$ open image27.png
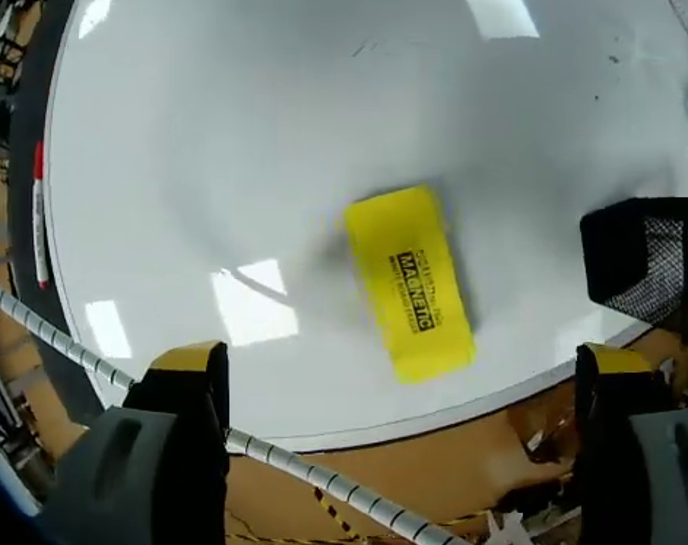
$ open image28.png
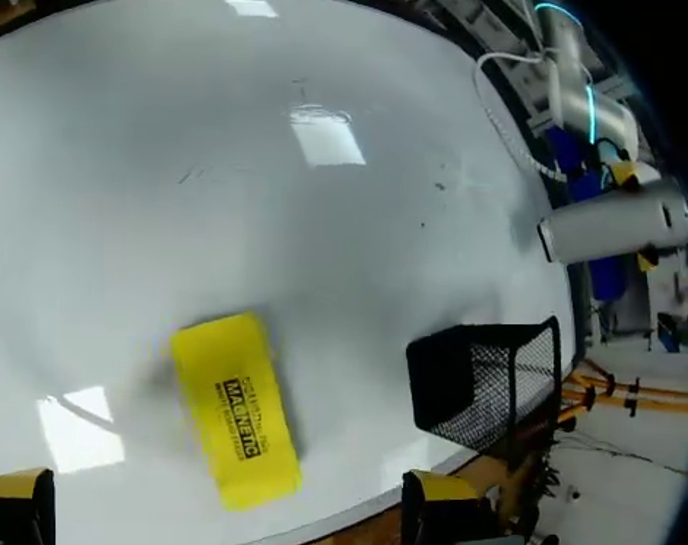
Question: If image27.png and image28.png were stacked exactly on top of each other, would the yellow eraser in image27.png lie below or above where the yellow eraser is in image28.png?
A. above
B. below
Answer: A.

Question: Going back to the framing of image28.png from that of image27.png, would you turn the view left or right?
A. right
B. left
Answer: A.

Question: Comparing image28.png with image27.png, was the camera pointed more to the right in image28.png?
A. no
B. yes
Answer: B.

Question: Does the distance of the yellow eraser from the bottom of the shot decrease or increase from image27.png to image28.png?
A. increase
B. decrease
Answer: B.

